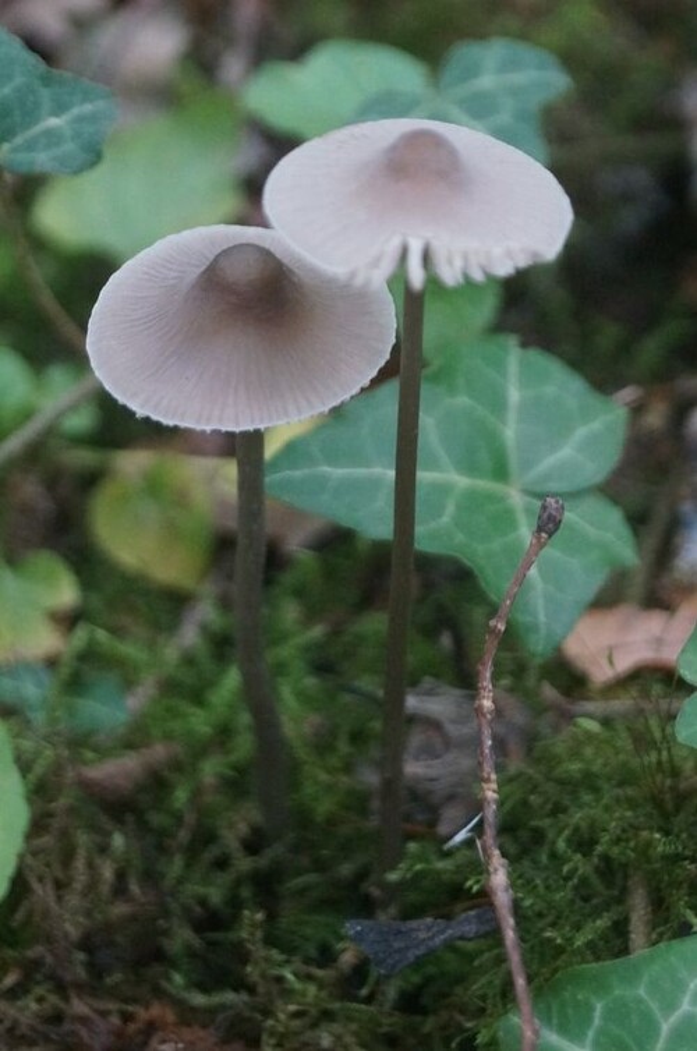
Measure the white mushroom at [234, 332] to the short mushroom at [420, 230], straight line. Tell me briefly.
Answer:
approx 3.1 centimeters
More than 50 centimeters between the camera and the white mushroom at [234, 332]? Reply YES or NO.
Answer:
NO
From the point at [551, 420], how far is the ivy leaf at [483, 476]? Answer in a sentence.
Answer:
It's about 1.6 centimeters.
